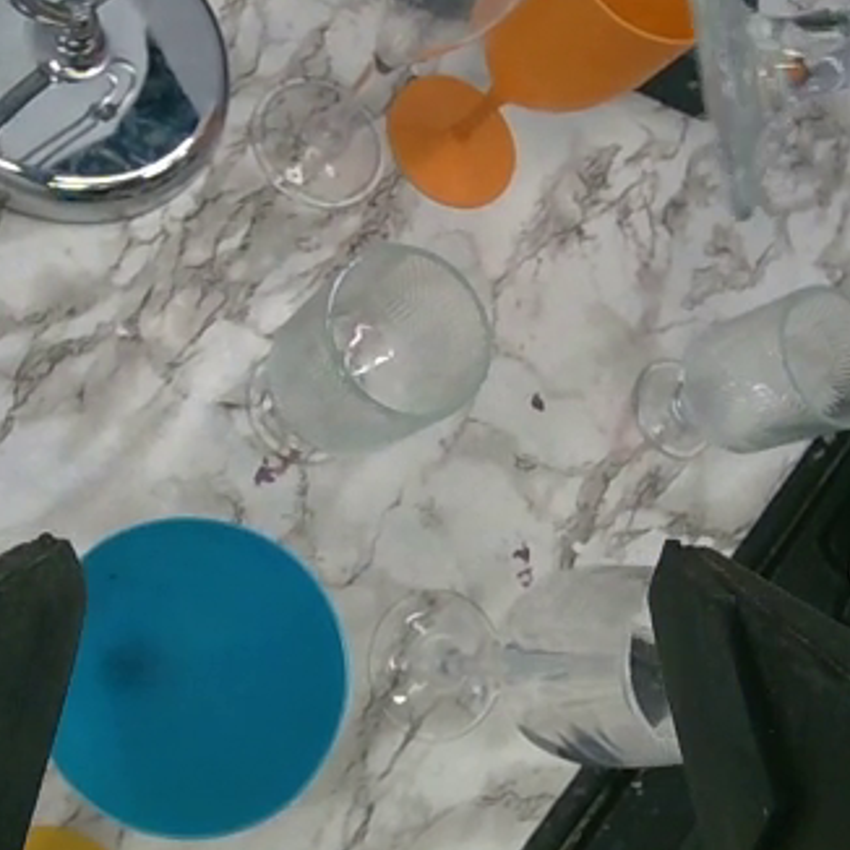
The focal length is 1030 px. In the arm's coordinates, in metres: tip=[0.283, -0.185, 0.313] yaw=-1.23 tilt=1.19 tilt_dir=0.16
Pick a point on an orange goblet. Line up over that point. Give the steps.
Orange goblet: at (600, 27)
Spot straight below the gripper: (158, 640)
Offset right in the image ≈ 0.147 m
Offset up in the image ≈ 0.232 m
Image right, in the arm's axes = (cos(yaw), sin(yaw)) = (cos(-1.23), sin(-1.23)) = (0.334, -0.942)
Image up, in the arm's axes = (-sin(yaw), cos(yaw)) = (0.942, 0.334)
Move = offset right * image right + offset up * image up = 0.147 * (0.334, -0.942) + 0.232 * (0.942, 0.334) = (0.268, -0.061) m
Target = tip + move = (0.283, -0.185) + (0.268, -0.061) = (0.551, -0.246) m
Length of the move = sqrt(0.268^2 + (-0.061)^2) = 0.275 m
Lined up before moving (within 0.02 m)? 0.275 >= 0.02, so no
